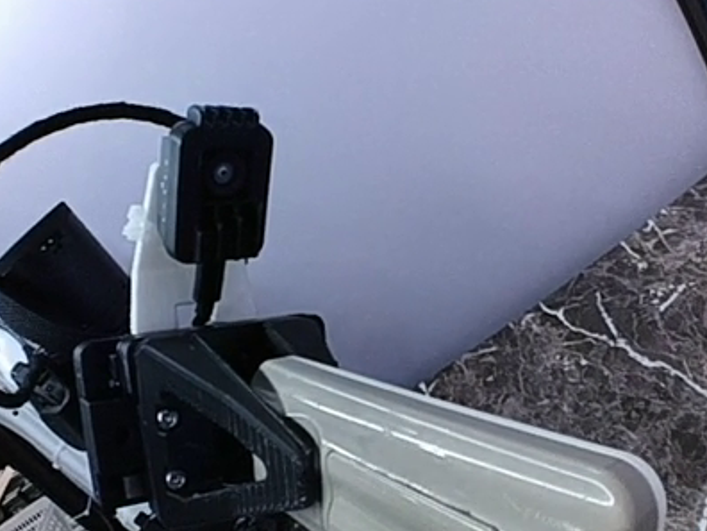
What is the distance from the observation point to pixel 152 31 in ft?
1.832

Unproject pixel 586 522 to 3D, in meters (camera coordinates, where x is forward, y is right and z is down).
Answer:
(0.088, 0.038, 0.041)

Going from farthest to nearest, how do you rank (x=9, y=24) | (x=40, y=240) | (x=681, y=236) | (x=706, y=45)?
(x=706, y=45)
(x=681, y=236)
(x=9, y=24)
(x=40, y=240)

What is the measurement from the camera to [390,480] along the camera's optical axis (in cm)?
12.3

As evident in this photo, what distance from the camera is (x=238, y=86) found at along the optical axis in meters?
0.591

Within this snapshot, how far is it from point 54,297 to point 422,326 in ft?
1.645

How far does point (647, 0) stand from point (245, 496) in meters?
0.700

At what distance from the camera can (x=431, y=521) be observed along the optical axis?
0.361 feet

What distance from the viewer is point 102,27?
548mm

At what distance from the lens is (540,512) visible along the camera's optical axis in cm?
9.4

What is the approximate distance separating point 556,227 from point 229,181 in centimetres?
55.5

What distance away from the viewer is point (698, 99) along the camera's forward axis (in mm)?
665

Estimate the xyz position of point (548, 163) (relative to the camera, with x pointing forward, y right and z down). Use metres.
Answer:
(0.663, 0.221, -0.115)

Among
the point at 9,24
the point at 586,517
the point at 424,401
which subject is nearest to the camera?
the point at 586,517

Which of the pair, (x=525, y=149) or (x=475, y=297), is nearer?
(x=525, y=149)

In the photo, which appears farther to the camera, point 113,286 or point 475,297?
point 475,297

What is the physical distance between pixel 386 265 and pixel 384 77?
202 millimetres

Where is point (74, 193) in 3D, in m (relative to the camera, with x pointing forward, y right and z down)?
(0.603, -0.297, -0.078)

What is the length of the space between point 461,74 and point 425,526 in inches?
22.62

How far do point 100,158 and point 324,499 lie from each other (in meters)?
0.546

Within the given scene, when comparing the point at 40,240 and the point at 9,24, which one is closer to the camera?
the point at 40,240

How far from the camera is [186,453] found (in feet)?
0.615

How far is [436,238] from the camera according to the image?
0.672m
